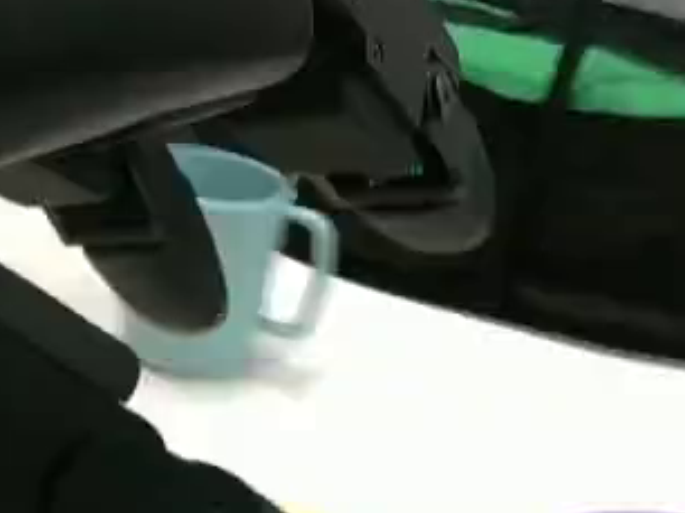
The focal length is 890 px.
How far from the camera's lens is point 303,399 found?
0.441m

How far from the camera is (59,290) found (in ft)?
1.635

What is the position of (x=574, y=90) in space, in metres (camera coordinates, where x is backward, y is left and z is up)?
(-0.872, -0.226, 0.162)

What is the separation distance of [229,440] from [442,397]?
0.424ft

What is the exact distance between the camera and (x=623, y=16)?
3.822 feet

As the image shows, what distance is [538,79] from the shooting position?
2.894ft

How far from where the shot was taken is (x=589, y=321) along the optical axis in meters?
0.922

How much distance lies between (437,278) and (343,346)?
1.318ft

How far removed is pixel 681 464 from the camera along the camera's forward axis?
0.459 m

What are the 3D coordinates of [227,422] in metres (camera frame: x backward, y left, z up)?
(-0.409, 0.054, -0.078)

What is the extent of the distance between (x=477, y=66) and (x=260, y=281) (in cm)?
54.3

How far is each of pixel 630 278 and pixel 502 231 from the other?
13.9 cm

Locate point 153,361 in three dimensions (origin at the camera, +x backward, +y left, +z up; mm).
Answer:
(-432, 93, -52)

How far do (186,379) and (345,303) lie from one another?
14.6cm

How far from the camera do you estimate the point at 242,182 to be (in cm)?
45.3

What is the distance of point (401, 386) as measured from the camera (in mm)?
474

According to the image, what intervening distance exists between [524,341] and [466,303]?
1.192ft

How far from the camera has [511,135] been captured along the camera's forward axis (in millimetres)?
881
